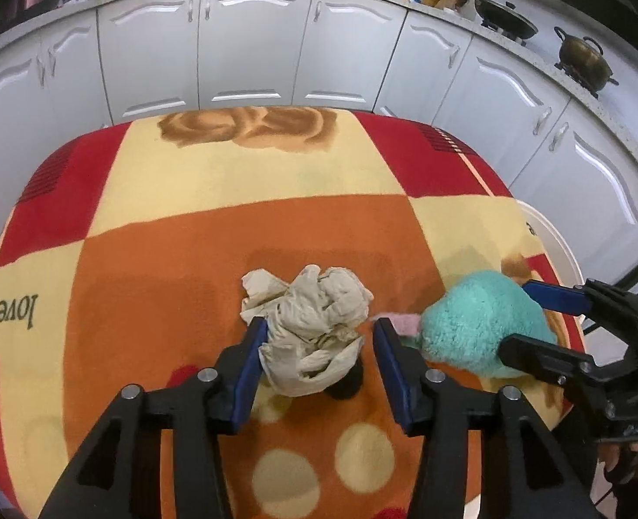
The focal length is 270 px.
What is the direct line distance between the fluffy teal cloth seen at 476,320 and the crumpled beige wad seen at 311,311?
It's about 80 millimetres.

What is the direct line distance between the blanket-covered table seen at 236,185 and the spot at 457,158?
It's about 258 millimetres.

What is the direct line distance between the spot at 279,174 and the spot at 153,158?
It's about 116 millimetres.

